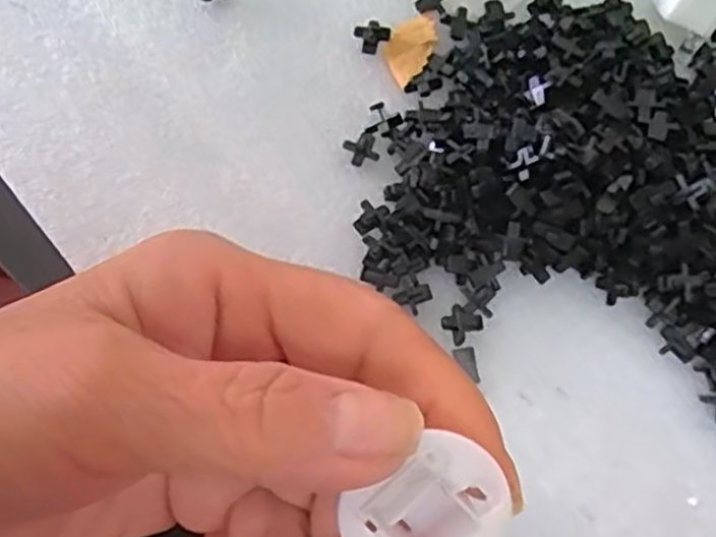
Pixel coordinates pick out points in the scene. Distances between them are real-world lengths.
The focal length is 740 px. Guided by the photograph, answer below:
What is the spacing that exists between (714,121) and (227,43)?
0.474ft

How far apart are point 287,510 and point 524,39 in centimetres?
15.0

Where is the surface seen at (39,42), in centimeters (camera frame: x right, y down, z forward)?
(-9.8, -6.9, 22.2)

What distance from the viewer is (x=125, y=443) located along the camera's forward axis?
124mm

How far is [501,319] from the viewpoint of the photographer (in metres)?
0.205

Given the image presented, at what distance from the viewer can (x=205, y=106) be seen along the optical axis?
22.2cm

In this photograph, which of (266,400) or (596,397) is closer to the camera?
(266,400)

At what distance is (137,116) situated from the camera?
21.9 centimetres

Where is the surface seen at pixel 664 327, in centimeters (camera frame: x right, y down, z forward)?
(8.2, 1.6, 20.5)

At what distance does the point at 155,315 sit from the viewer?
14.4 centimetres

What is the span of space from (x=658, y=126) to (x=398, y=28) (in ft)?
0.262

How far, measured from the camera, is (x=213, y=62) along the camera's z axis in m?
0.226

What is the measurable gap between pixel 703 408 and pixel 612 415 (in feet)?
0.075

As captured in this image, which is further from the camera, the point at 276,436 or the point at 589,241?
the point at 589,241

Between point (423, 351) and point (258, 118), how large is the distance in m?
0.102

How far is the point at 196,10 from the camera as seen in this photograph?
0.230 m

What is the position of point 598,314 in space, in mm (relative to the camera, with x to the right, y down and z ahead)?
(65, 13, 207)

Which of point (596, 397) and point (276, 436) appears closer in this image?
point (276, 436)

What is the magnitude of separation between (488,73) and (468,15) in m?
0.022

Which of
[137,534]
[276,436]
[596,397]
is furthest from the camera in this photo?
[596,397]

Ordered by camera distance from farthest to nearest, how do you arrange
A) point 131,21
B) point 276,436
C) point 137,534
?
point 131,21
point 137,534
point 276,436

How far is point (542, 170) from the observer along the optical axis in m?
0.201

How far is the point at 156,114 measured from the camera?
22.0cm
